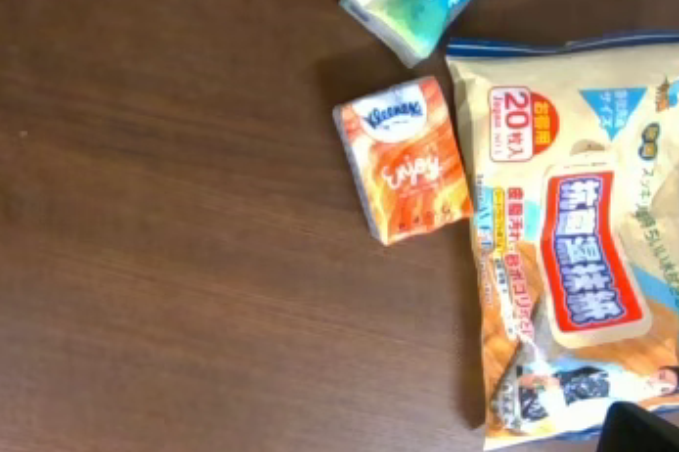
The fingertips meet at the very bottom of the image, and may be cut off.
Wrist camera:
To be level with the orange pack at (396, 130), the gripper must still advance 228 millimeters.
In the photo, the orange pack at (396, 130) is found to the right of the gripper.
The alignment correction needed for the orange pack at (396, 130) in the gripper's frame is 51 millimeters to the right and 26 millimeters down.
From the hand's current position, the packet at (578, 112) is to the right.
